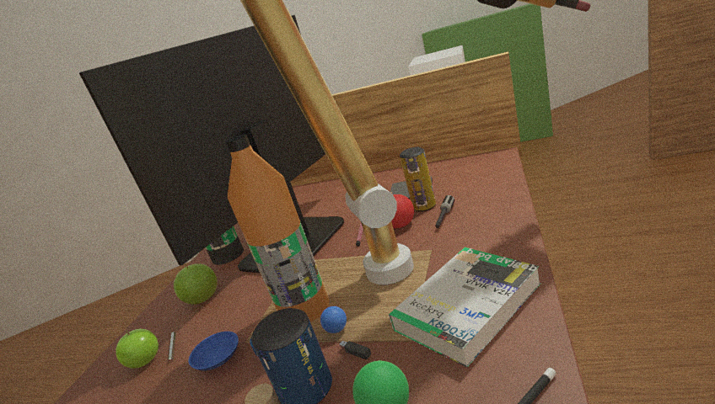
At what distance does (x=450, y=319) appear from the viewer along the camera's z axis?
1.905 feet

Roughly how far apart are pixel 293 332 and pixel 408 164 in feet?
1.602

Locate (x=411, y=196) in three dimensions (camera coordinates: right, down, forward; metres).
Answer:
(0.118, -0.012, 0.948)

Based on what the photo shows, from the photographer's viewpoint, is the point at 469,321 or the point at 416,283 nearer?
the point at 469,321

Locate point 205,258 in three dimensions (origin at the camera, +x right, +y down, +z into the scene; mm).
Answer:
(-363, 136, 1043)

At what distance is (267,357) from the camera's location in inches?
20.36

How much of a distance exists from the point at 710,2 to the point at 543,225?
4.423 ft

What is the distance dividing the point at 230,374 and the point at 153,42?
2474 millimetres

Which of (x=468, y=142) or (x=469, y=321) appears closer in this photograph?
(x=469, y=321)

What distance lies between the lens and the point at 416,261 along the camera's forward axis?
785mm

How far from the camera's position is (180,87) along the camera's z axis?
0.734 meters

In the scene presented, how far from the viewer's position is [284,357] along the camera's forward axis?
515 millimetres

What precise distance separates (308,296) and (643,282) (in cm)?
155.9

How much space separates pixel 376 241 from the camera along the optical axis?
0.726m

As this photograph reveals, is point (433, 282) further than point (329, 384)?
Yes

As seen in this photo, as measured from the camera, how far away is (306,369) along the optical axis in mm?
532

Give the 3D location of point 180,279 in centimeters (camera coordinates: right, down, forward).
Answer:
(-33.6, 14.8, 82.8)

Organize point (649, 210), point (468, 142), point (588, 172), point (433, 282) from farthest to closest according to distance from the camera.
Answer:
point (588, 172), point (649, 210), point (468, 142), point (433, 282)

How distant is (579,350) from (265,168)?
1357mm

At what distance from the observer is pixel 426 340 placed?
58.7 cm

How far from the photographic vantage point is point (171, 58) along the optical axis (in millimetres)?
721

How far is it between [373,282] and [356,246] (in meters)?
0.157

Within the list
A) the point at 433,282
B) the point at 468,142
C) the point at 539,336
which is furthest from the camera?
the point at 468,142
